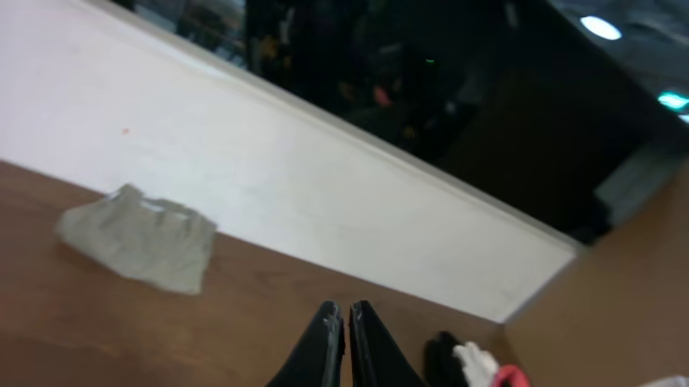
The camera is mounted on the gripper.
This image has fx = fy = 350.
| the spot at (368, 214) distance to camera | 0.90 m. |
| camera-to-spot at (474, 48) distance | 0.77 m. |
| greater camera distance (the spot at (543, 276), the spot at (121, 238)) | The spot at (543, 276). |
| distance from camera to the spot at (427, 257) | 1.02 m. |
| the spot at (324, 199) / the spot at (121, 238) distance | 0.43 m. |
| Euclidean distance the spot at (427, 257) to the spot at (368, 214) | 0.25 m. |
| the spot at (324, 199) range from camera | 0.86 m. |
